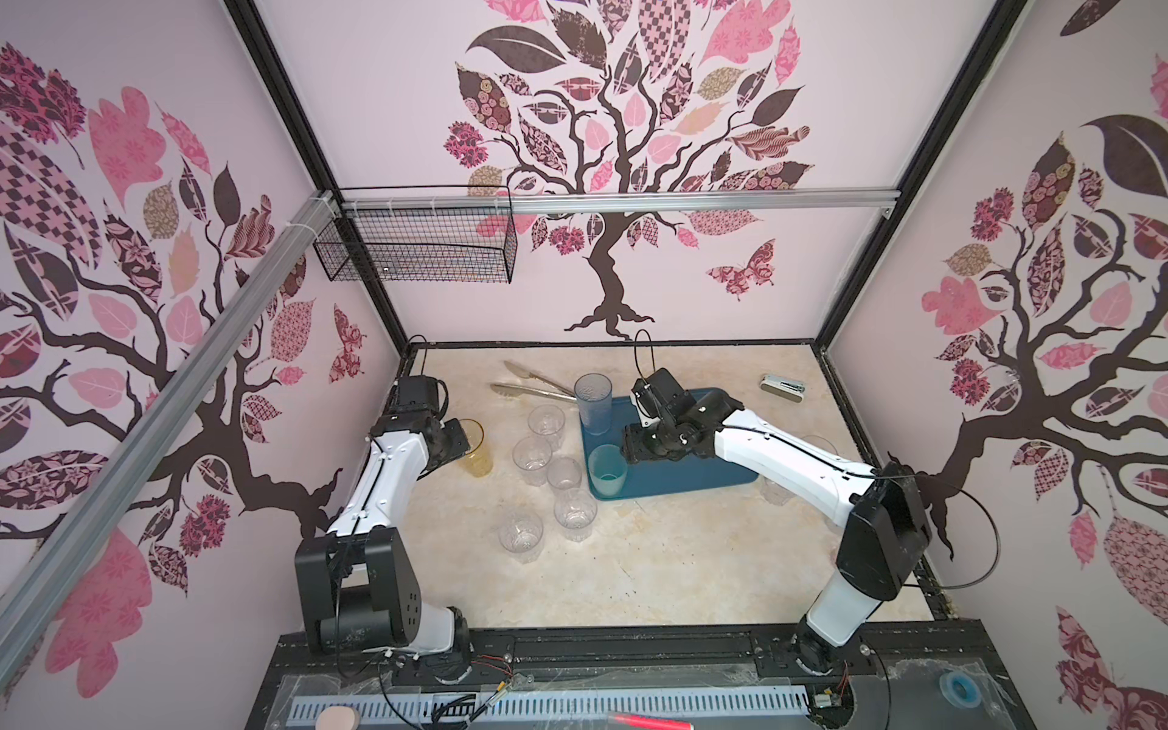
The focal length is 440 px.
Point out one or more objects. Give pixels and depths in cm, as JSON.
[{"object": "tall frosted blue cup", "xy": [594, 390], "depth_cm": 101.2}, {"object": "clear ribbed short glass", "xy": [521, 533], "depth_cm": 88.6}, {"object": "black wire basket", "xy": [469, 246], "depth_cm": 82.2}, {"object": "small white black device", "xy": [792, 390], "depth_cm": 110.7}, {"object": "metal tongs", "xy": [538, 385], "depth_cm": 113.7}]
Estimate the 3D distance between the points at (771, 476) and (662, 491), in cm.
42.8
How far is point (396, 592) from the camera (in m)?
0.435
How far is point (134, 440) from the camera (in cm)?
52.2
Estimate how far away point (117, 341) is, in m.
0.521
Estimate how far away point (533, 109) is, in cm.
81.5
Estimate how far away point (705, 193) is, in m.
0.957
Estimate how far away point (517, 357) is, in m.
1.211
